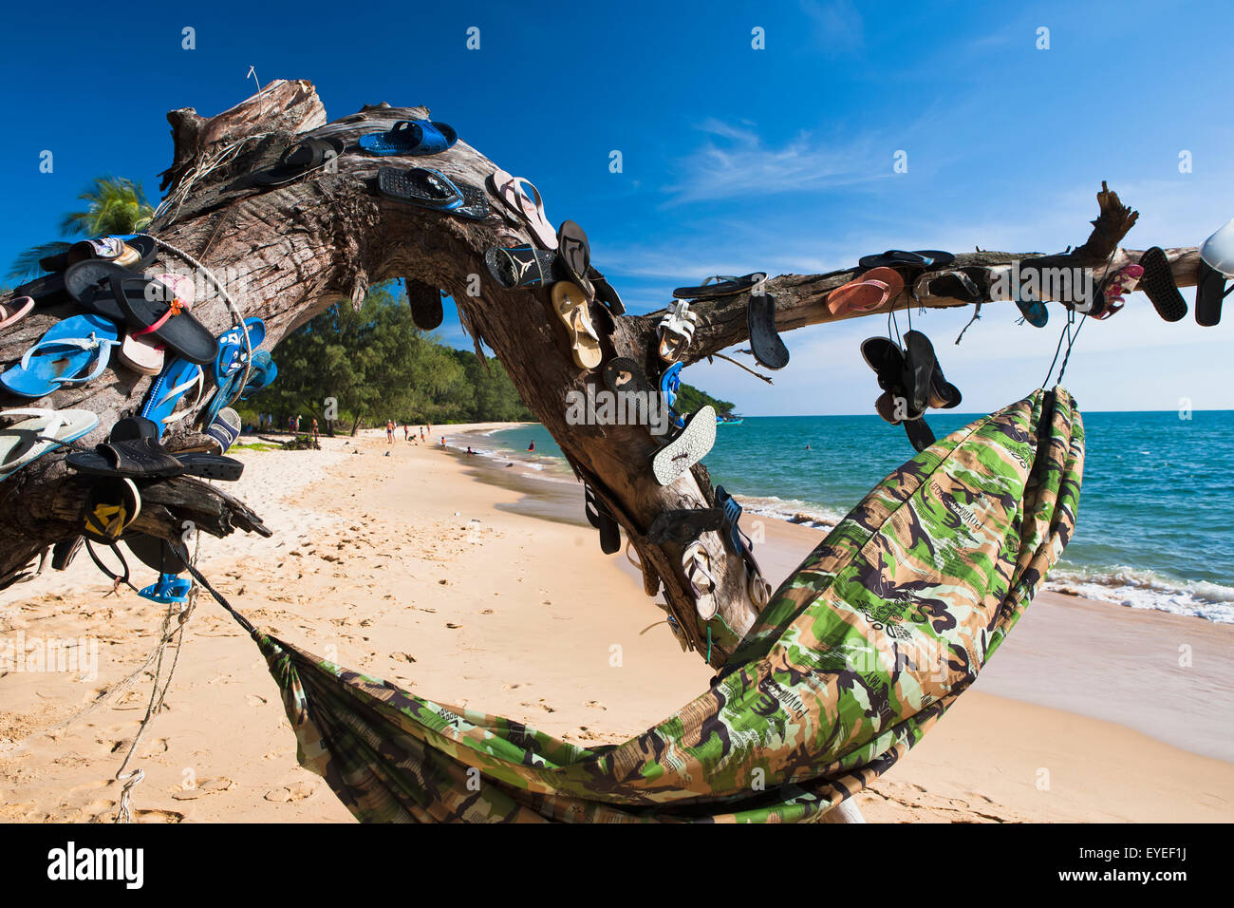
What's the range from the camera to the flip flop near 163,319, in feet? Answer in JSON. Answer: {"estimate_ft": 5.0}
Order the blue flip flop near 410,139 and the rubber slipper near 126,460 by distance to the camera: which is closest? Answer in JSON. Answer: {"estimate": "rubber slipper"}
Give me the direct distance from the blue flip flop near 410,139 to the rubber slipper near 126,460. (Unit: feet) Answer in JSON. Answer: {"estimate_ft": 3.6}
The pink flip flop near 865,292 and the camouflage hammock near 770,690: which of them is farther from the lens? Answer in JSON. Answer: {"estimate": "pink flip flop"}
distance from camera to point 357,163, in feet? Answer in JSON. Answer: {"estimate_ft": 6.1}
